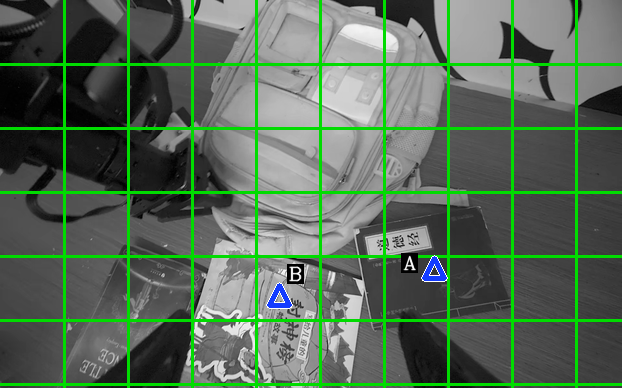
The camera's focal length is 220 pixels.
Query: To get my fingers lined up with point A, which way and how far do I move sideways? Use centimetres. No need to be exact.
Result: 17 centimetres to the right
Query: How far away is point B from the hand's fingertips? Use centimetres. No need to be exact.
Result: 24 centimetres
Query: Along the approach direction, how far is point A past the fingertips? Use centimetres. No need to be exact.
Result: 16 centimetres
